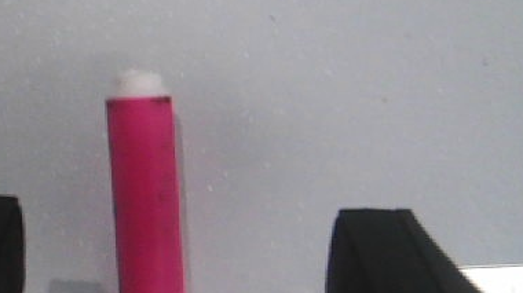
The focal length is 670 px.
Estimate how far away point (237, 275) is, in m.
0.17
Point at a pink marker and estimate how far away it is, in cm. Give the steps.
Position in the image: (138, 110)
Edge pixels: (118, 266), (182, 261)
Size in pixels = √((182 − 118)² + (266 − 261)²) = 64 px
Actual size ≈ 1.5 cm
Depth = focal length × actual size ÷ size in pixels = 670 × 1.5 ÷ 64 = 15.7 cm
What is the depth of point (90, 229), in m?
0.17
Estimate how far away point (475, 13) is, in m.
0.17
